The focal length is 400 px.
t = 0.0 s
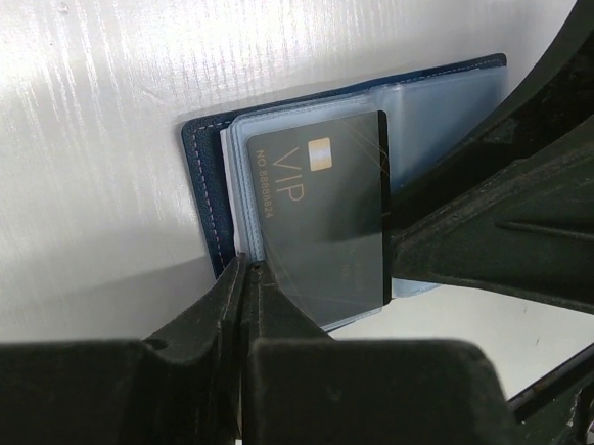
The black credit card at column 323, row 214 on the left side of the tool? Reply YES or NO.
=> NO
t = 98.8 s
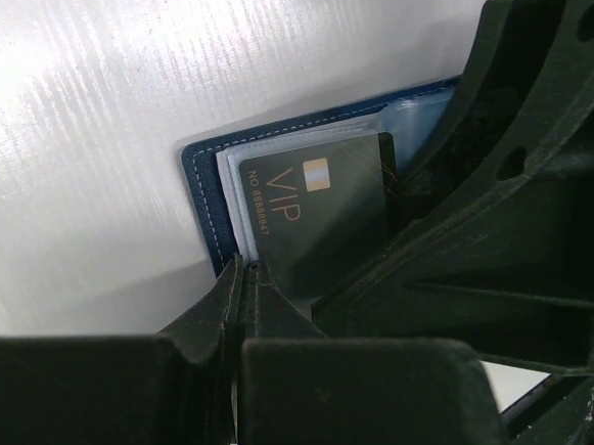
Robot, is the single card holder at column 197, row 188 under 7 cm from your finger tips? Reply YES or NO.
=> YES
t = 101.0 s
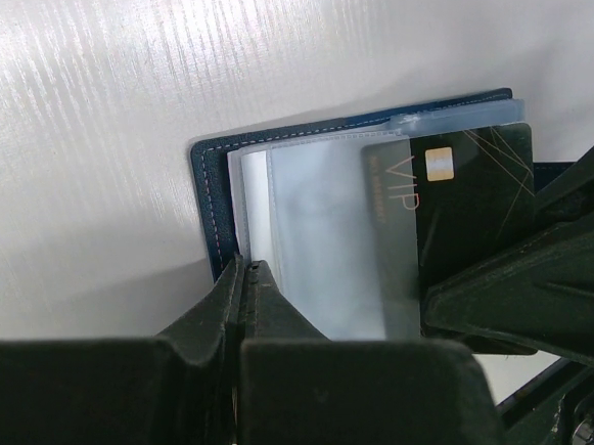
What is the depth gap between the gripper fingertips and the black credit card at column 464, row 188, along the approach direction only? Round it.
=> 2 cm
